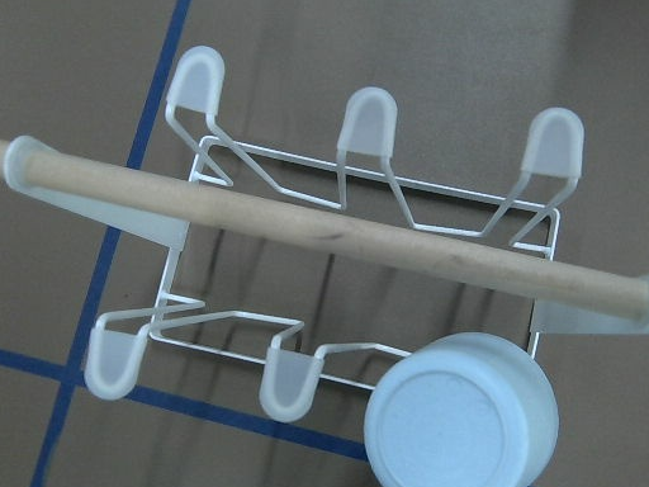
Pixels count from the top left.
i need the depth for point (435, 325)
Roughly is fine. Reply in plain English. Answer: In camera coordinates, point (435, 325) has a depth of 35 centimetres.
Could you estimate how far point (644, 287) is from the camera? Roughly is fine. Reply in plain English. Answer: The distance between the lens and point (644, 287) is 18 centimetres.
What distance separates point (592, 33) from the camera? Roughly is fine. Reply in plain English. Answer: The distance between the lens and point (592, 33) is 37 centimetres.
Is point (358, 197) nearer than 17 centimetres to the camera or not? Answer: No
How far is point (313, 55) located from point (249, 187)? Roughly is fine. Reply in plain English. Answer: Point (313, 55) and point (249, 187) are 10 centimetres apart.
Give me the depth of point (313, 55). Roughly is fine. Reply in plain English. Answer: Measured from the camera, point (313, 55) is 39 centimetres away.
